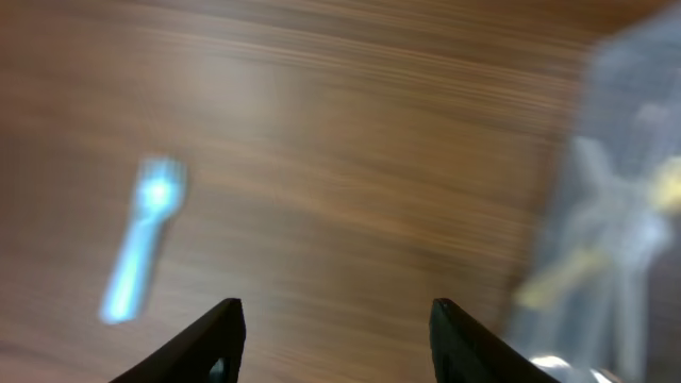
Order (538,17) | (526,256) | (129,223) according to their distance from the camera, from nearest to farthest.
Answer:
(538,17), (526,256), (129,223)

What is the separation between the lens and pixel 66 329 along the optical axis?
315mm

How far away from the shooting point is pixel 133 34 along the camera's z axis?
0.863ft

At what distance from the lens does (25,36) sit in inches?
10.65

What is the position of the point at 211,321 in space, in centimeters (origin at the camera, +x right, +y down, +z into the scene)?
(-2.9, 2.9, 7.6)

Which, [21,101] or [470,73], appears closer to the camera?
[470,73]

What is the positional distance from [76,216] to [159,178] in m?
0.09

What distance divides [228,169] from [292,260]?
89mm

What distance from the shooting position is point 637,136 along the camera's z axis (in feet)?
0.80

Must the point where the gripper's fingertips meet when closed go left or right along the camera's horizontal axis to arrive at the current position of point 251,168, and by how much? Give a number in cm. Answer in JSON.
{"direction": "left", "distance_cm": 7.0}

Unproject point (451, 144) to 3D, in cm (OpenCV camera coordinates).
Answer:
(8.2, -3.6, 25.7)

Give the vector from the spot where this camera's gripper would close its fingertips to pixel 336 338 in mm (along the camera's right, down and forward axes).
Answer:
(-3, 91, 198)

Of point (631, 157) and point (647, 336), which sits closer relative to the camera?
point (631, 157)

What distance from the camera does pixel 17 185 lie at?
293 mm

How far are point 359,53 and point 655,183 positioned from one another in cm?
23.6

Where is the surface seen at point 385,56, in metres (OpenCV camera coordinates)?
(0.032, -0.099, 0.250)

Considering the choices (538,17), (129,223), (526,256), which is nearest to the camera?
(538,17)

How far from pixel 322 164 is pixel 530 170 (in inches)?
6.12

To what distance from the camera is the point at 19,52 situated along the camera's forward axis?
273mm

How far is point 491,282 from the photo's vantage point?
0.27m

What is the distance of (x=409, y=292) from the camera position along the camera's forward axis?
281 millimetres

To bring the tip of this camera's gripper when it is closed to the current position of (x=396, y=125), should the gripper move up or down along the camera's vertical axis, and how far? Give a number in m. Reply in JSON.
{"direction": "up", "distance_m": 0.084}

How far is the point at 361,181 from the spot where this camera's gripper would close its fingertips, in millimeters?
178

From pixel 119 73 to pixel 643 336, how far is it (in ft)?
1.52

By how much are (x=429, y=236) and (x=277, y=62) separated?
177 mm

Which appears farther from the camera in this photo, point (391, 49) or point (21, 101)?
point (21, 101)

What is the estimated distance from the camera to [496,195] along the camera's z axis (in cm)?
26.1
